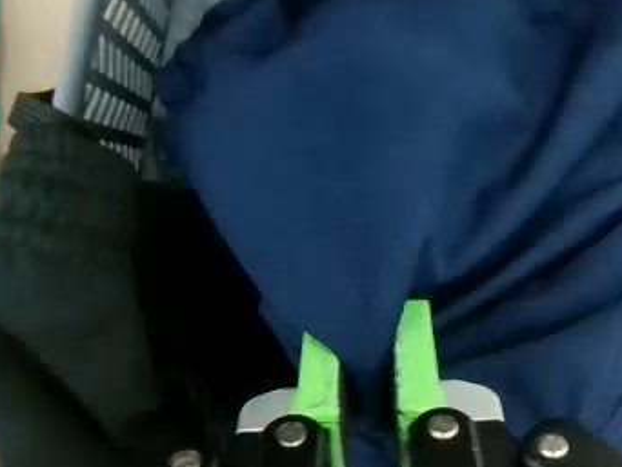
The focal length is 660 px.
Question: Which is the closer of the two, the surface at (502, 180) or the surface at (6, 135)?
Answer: the surface at (502, 180)

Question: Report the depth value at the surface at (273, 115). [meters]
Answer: about 0.150 m

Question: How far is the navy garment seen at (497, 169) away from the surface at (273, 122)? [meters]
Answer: about 0.054 m

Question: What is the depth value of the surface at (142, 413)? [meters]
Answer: about 0.165 m

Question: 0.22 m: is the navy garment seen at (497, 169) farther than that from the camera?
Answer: no

